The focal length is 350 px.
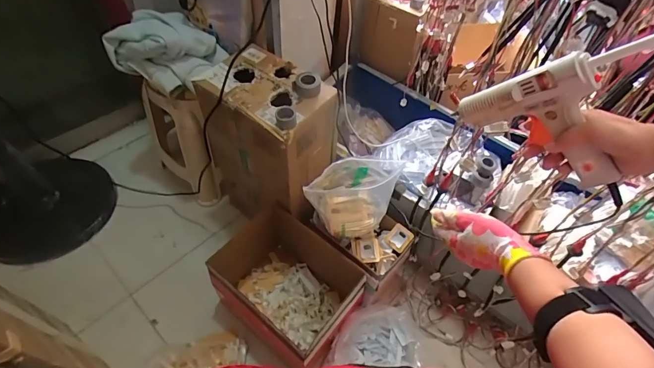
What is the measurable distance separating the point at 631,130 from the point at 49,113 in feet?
6.58

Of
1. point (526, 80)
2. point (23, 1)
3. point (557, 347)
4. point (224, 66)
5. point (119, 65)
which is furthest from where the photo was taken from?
point (23, 1)

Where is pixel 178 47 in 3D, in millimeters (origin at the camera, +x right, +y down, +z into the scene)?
(-401, -370, 962)

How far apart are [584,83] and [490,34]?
136.7cm

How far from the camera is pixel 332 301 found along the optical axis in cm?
112.6

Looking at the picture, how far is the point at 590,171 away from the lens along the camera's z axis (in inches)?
16.76

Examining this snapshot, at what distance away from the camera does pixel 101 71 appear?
4.977 feet

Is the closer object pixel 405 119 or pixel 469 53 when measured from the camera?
pixel 405 119

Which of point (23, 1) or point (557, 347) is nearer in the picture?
point (557, 347)

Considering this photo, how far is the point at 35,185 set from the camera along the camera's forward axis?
124.0 centimetres

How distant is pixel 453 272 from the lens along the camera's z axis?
1.00 metres

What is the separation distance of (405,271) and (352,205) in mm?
380

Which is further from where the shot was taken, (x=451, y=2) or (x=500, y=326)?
(x=500, y=326)

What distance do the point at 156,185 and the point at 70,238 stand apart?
310 mm

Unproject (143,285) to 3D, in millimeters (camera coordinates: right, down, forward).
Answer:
(-585, 323, 1161)

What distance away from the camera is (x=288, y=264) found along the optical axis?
1.19 m

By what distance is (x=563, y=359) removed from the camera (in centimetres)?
29.7

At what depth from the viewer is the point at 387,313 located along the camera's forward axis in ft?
3.48

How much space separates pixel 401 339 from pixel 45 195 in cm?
129.8

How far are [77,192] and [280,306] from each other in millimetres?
777

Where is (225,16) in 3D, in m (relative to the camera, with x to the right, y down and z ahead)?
(-0.293, -0.490, 1.029)

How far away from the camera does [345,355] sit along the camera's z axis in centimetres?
96.1

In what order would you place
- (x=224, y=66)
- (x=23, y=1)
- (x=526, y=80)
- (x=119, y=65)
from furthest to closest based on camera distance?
(x=23, y=1)
(x=119, y=65)
(x=224, y=66)
(x=526, y=80)
